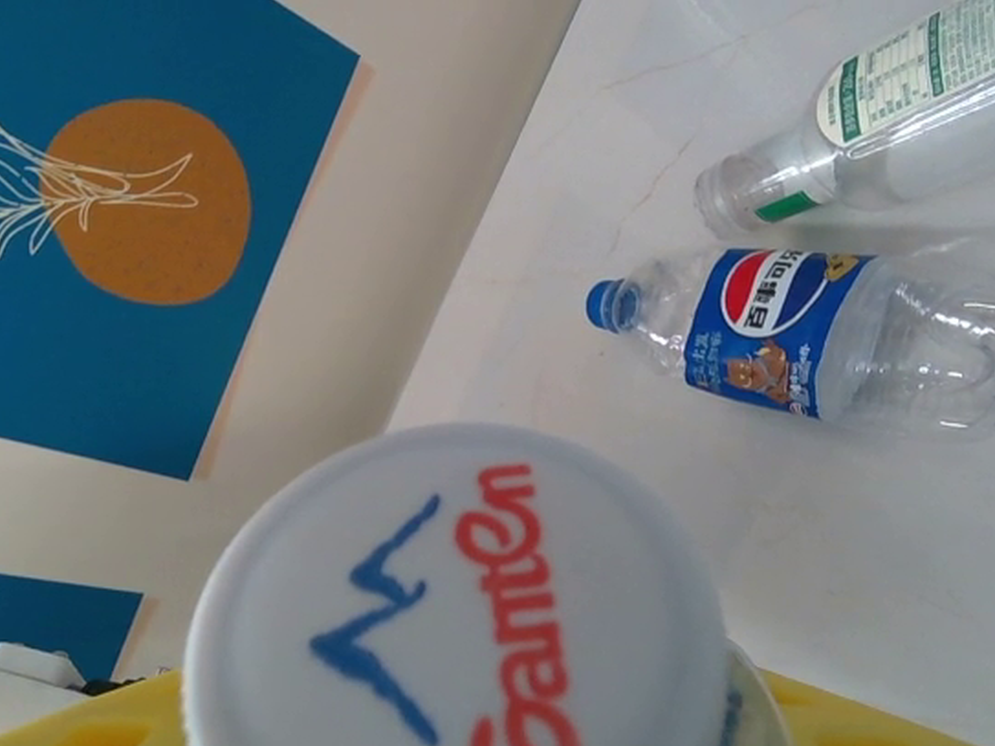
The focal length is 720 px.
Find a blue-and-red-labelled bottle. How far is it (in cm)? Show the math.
Position in the image: (460, 669)
Edge pixels: (187, 650), (726, 650)
Size in pixels = 726 − 187 = 539 px
True size ≈ 5.0 cm
Distance = focal length × true size / size in pixels = 720 × 5.0 / 539 = 6.7 cm
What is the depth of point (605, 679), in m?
0.06
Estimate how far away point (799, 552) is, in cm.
32.9
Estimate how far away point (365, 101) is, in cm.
62.9
